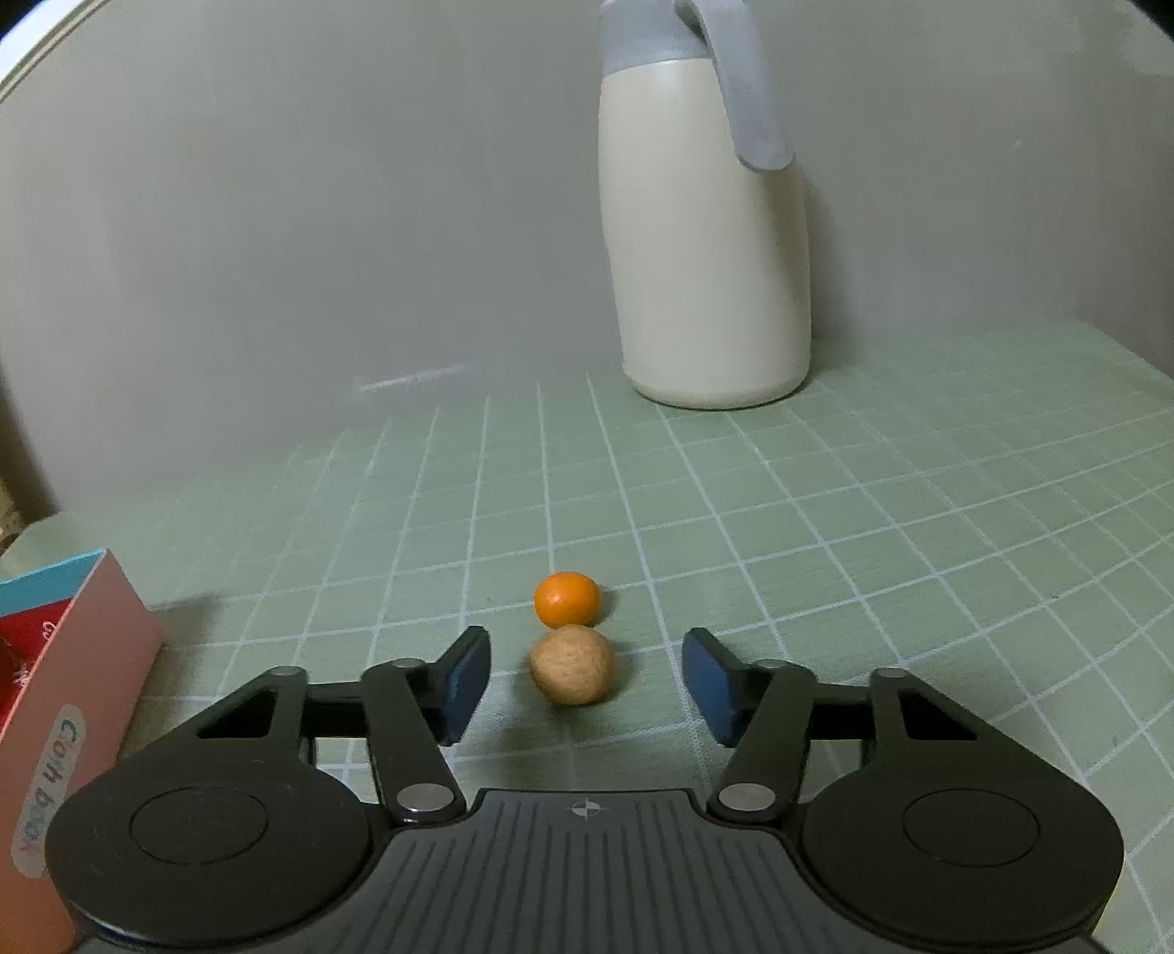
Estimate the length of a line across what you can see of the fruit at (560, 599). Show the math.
Actual size ≈ 2.4 cm
Edges: (533, 602), (600, 596)
Size in pixels = √((600 - 533)² + (602 - 596)²) = 67 px
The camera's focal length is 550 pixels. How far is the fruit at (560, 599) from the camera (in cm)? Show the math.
Depth = focal length · actual size / size in pixels = 550 · 2.4 / 67 = 19.7 cm
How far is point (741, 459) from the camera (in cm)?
28.7
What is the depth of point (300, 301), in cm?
40.0
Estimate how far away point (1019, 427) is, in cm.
26.6
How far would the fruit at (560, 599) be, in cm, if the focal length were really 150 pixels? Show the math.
Depth = focal length · actual size / size in pixels = 150 · 2.4 / 67 = 5.4 cm
